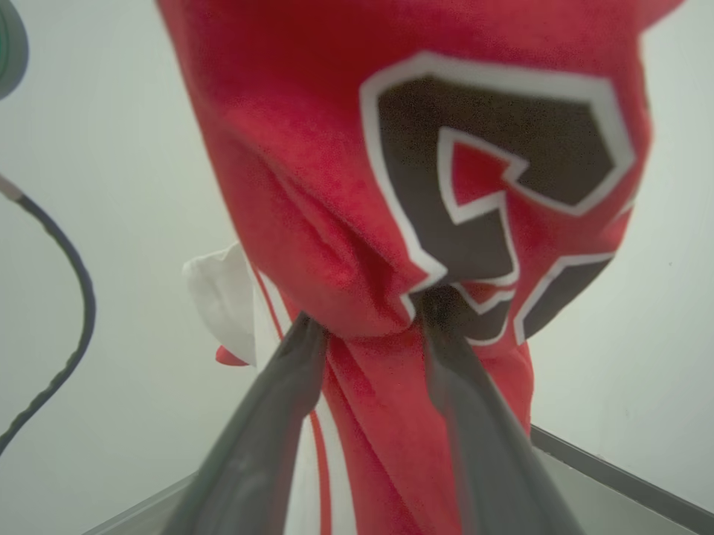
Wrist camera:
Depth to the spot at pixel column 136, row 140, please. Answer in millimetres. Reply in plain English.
In camera coordinates, the spot at pixel column 136, row 140 has a depth of 556 millimetres.
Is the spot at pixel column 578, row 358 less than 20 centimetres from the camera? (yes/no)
No
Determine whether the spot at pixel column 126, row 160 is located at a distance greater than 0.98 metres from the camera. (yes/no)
No
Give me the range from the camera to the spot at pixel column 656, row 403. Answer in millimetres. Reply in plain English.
The z-distance from the camera to the spot at pixel column 656, row 403 is 492 millimetres.
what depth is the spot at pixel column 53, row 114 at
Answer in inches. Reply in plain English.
In this image, the depth of the spot at pixel column 53, row 114 is roughly 19.9 inches.
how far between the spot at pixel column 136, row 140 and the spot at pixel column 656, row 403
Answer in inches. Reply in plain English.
The spot at pixel column 136, row 140 and the spot at pixel column 656, row 403 are 34.2 inches apart.
